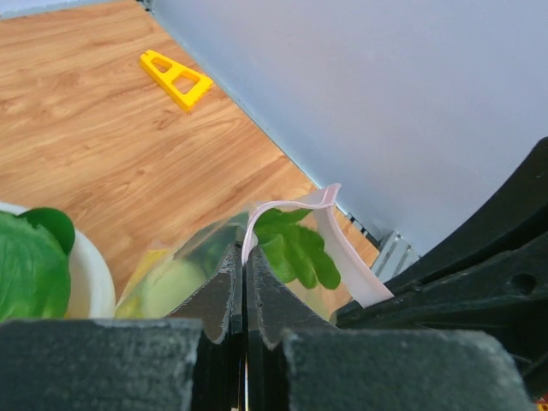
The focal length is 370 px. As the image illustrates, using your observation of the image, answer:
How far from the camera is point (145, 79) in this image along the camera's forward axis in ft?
2.097

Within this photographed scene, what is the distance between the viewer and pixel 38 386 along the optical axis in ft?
0.096

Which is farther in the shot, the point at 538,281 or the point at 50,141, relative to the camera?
the point at 50,141

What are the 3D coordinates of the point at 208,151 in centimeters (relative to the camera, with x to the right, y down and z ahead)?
(-11.3, -9.1, 62.6)

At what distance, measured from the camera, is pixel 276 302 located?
8.8cm

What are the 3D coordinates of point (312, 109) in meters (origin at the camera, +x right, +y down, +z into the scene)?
(0.072, -0.186, 0.724)

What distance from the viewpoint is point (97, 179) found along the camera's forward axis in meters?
0.502

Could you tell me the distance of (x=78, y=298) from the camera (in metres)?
0.306

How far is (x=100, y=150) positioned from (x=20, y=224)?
0.292m

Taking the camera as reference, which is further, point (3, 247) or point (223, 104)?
point (223, 104)

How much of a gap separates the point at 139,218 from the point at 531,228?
45.9 cm

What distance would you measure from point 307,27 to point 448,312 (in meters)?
0.609

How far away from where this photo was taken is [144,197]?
52.4 cm

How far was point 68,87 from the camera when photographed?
0.552 meters

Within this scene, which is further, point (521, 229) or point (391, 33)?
point (391, 33)

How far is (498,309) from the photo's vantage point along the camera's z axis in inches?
5.86

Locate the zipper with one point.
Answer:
(323, 204)

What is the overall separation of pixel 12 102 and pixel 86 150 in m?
0.121
